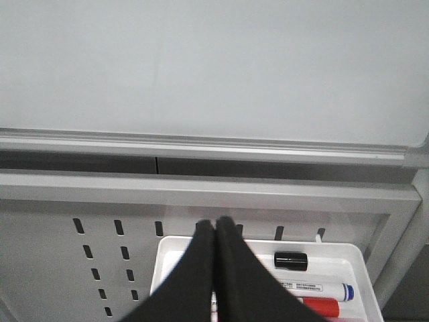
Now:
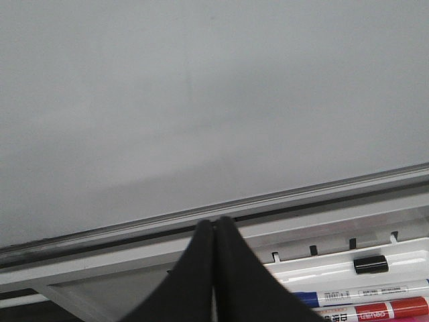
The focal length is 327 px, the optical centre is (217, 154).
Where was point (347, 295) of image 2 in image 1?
hidden
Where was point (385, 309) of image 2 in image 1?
hidden
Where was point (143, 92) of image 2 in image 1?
out of view
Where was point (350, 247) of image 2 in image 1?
[275, 238]
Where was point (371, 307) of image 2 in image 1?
hidden
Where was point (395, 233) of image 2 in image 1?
[322, 231]
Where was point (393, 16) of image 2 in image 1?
out of view
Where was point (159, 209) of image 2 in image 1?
[87, 125]
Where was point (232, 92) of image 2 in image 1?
out of view
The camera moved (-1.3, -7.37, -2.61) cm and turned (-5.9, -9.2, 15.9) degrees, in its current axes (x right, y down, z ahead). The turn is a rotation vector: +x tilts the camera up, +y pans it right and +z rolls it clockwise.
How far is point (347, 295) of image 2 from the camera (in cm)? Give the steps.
Match in image 1: hidden, so can't triangulate
Depth by eye ≈ 32.4 cm
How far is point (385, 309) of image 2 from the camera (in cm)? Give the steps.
Match in image 1: hidden, so can't triangulate
Depth by eye ≈ 30.6 cm
